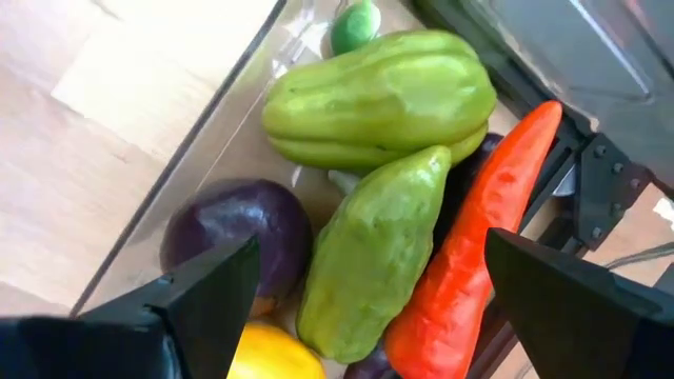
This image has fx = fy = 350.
If image x increased to the left instead, would the x of the eggplant minus the x of the carrot be negative or positive?
=> Positive
After mirroring the image horizontally, which of the two has the smaller x coordinate, the eggplant or the carrot?
=> The carrot
